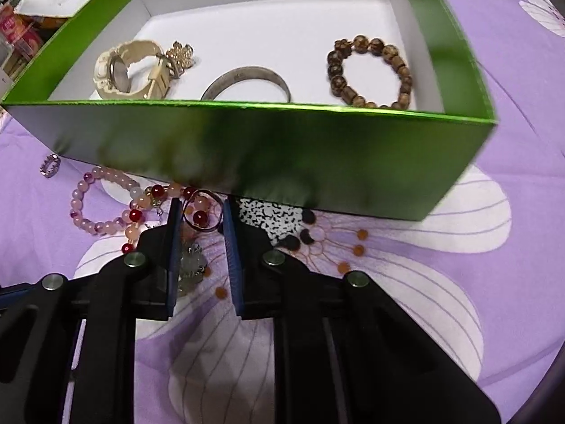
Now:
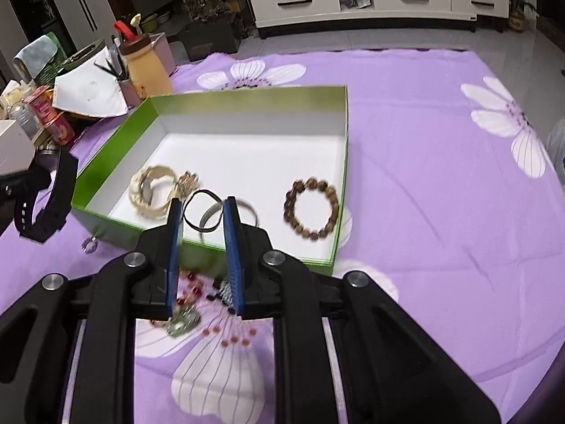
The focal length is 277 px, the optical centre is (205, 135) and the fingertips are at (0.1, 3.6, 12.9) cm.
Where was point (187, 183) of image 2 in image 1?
[178, 58]
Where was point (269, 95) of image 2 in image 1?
out of view
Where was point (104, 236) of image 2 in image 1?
[69, 151]
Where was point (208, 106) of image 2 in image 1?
out of view
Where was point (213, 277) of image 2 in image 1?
[226, 193]
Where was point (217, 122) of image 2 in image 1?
out of view
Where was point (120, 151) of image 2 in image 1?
[86, 35]
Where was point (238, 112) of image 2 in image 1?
out of view
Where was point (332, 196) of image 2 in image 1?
[396, 59]
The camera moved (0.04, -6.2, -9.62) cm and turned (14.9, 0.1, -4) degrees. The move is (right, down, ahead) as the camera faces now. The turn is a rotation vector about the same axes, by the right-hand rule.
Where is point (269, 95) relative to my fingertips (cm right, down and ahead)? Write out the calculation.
Same point in image 1: out of view, so can't triangulate
Depth ≈ 32.0 cm
Right of the camera ≈ 7.6 cm
Down from the camera ≈ -4.7 cm
From the fingertips = (right, down, depth) − fingertips = (7.6, -4.7, 32.0) − (0.1, 3.6, 12.9) = (7.5, -8.3, 19.1) cm
Between the fingers? no
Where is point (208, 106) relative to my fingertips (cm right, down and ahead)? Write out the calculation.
Same point in image 1: out of view, so can't triangulate
Depth ≈ 37.0 cm
Right of the camera = (x − centre x) × depth ÷ focal length = (208 − 205) × 37.0 ÷ 277 = 0.4 cm
Down from the camera = (y − centre y) × depth ÷ focal length = (106 − 135) × 37.0 ÷ 277 = -3.9 cm
From the fingertips = (right, down, depth) − fingertips = (0.4, -3.9, 37.0) − (0.1, 3.6, 12.9) = (0.3, -7.5, 24.1) cm
Between the fingers? no
